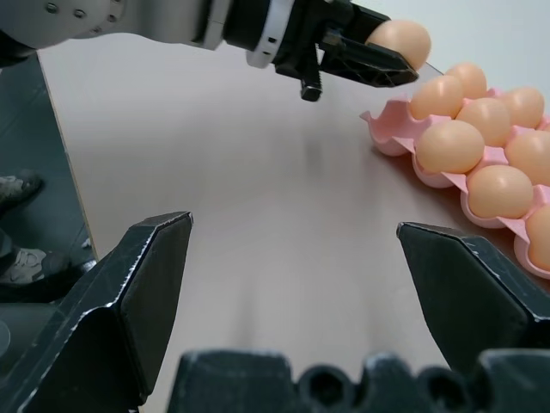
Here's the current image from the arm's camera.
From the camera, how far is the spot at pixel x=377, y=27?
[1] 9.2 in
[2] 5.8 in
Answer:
[1] 9.2 in
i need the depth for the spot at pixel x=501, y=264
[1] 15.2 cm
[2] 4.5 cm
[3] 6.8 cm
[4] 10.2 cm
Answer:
[3] 6.8 cm
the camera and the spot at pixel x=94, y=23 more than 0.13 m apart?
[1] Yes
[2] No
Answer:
[1] Yes
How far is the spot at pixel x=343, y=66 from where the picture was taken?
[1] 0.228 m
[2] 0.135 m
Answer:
[1] 0.228 m
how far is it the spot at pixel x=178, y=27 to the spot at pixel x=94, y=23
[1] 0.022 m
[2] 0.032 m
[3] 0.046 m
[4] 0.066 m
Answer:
[3] 0.046 m
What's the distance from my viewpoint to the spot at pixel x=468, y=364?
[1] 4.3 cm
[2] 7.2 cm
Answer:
[2] 7.2 cm
